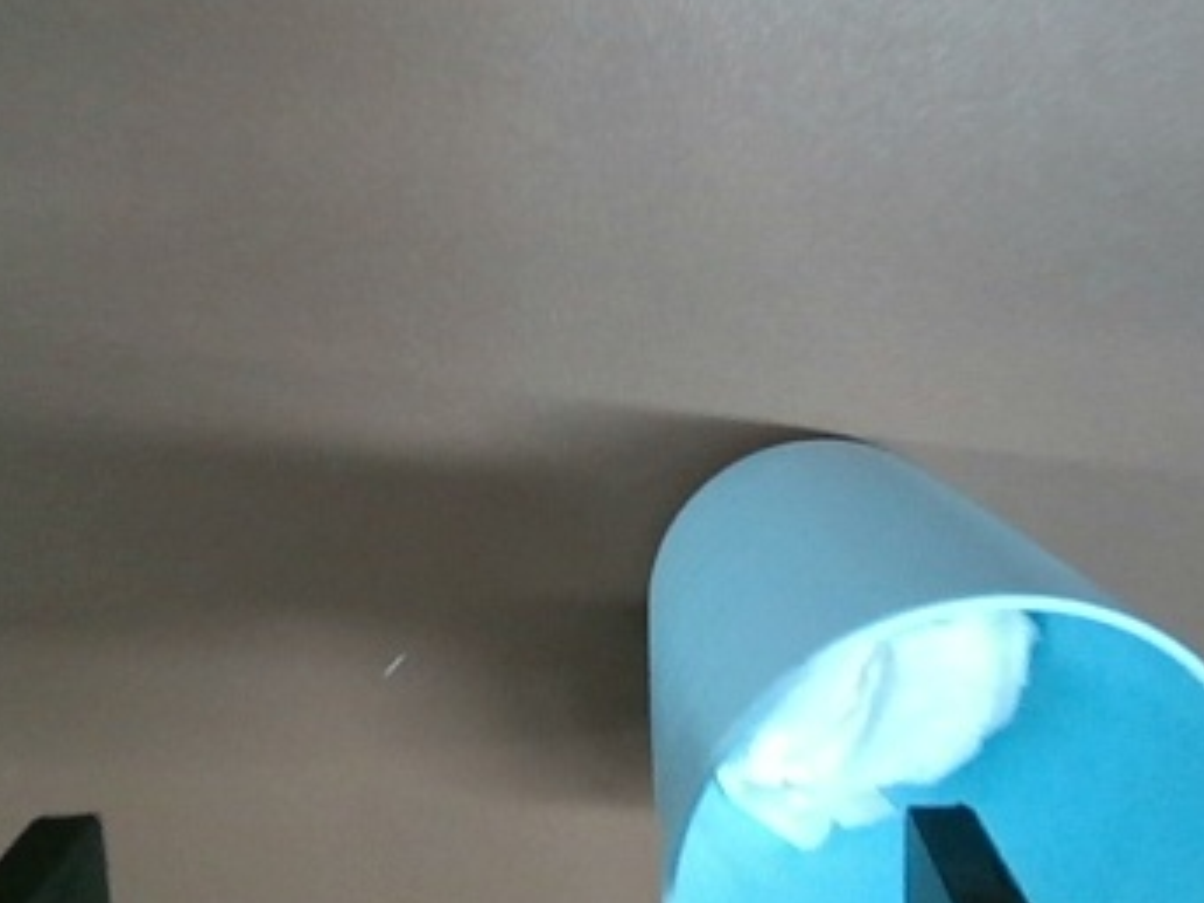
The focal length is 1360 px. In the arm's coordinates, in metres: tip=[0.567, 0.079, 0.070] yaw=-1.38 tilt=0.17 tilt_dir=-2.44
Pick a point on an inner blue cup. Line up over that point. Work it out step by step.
Inner blue cup: at (1125, 792)
Spot straight below the gripper: (496, 569)
Error right in the picture ~ 0.090 m
Error up in the picture ~ -0.017 m
Picture right, in the arm's axes = (cos(yaw), sin(yaw)) = (cos(-1.38), sin(-1.38)) = (0.190, -0.982)
Picture up, in the arm's axes = (-sin(yaw), cos(yaw)) = (0.982, 0.190)
Move = error right * picture right + error up * picture up = 0.090 * (0.190, -0.982) + (-0.017) * (0.982, 0.190) = (0.000, -0.092) m
New position = tip + move = (0.567, 0.079) + (0.000, -0.092) = (0.567, -0.013) m
Length of the move = sqrt(0.000**2 + (-0.092)**2) = 0.092 m
Lined up before the move (within 0.02 m)? 0.092 >= 0.02, so no
